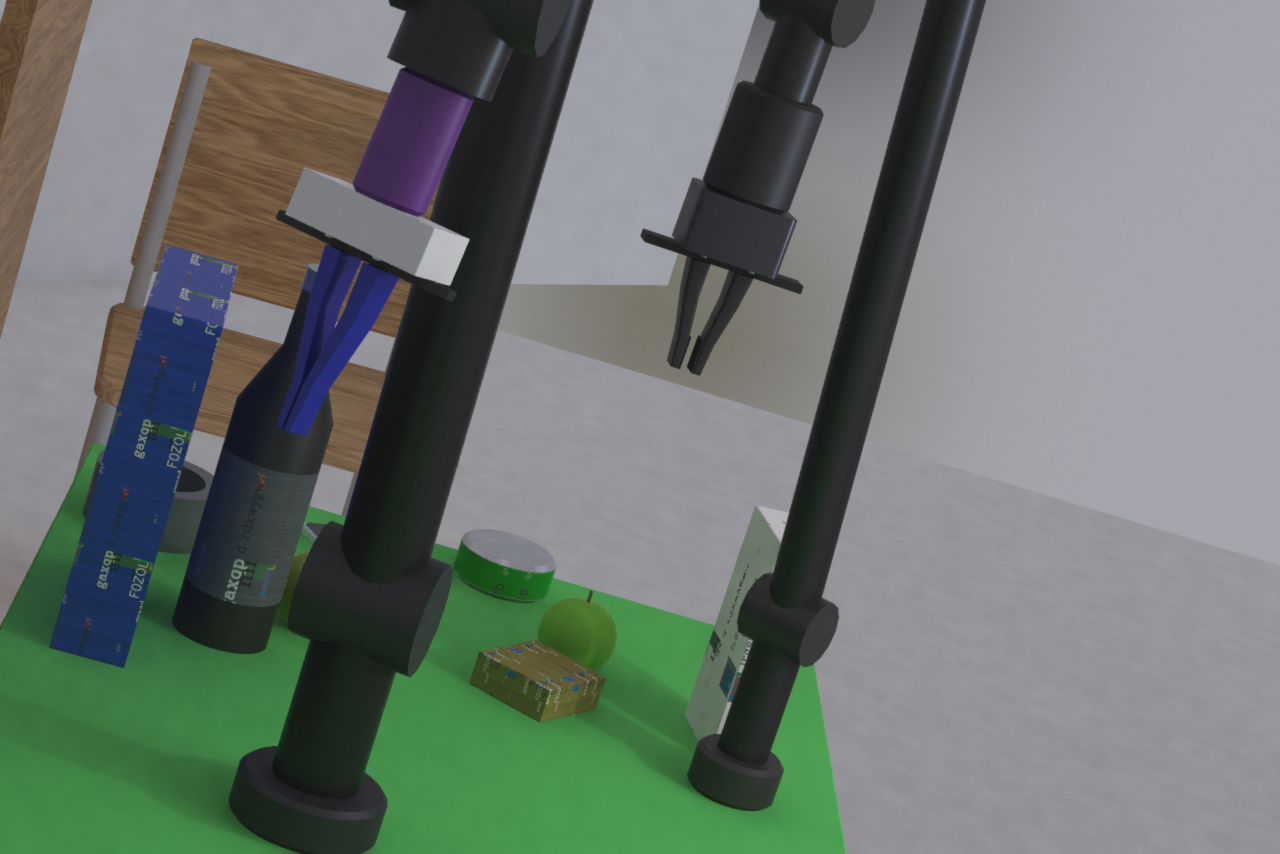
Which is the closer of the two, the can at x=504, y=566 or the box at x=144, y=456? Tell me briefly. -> The box, I think.
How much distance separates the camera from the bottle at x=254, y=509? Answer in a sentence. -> That's 2.63 m.
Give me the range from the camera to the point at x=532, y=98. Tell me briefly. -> Close to 2.19 m.
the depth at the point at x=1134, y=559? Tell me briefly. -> Around 7.09 m.
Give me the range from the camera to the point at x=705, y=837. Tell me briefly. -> About 2.60 m from the camera.
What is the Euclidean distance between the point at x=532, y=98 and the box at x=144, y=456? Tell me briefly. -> About 0.49 m, straight-line.
